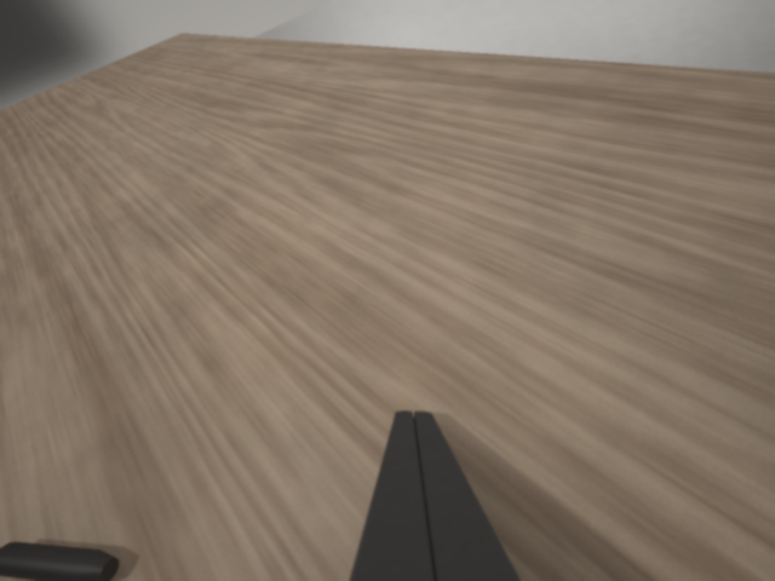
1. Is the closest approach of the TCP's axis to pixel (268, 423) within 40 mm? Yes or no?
No
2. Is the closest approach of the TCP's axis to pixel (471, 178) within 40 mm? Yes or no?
No
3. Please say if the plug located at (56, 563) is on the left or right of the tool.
Left, I think.
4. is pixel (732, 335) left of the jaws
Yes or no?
No
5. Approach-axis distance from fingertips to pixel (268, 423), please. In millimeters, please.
It's 14 mm.
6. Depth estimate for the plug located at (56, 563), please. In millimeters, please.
I'd estimate 114 mm.
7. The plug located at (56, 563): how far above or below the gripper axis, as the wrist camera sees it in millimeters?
A correction of 35 mm down.
